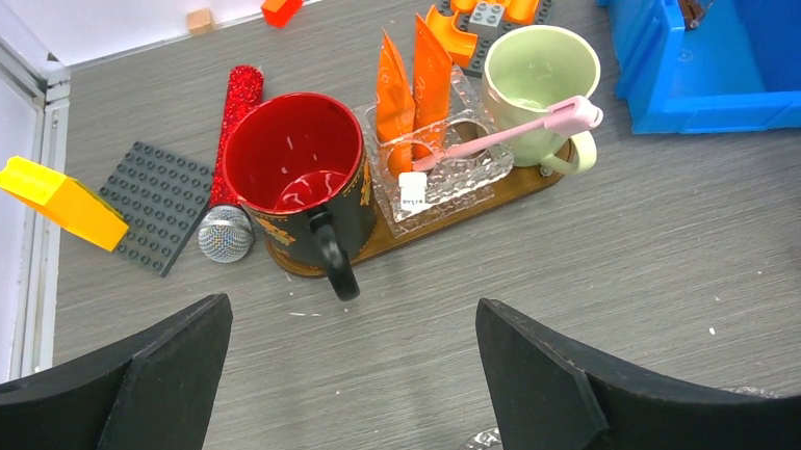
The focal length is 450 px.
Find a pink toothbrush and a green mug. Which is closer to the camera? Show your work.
Pink toothbrush: pixel (572, 118), depth ≈ 26.5 cm
Green mug: pixel (542, 68), depth ≈ 39.4 cm
Depths: 26.5 < 39.4
Closer to the camera: pink toothbrush
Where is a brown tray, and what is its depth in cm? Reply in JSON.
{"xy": [523, 182], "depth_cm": 41.1}
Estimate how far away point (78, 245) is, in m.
0.481
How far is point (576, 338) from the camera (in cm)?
37.8
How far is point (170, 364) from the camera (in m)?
0.102
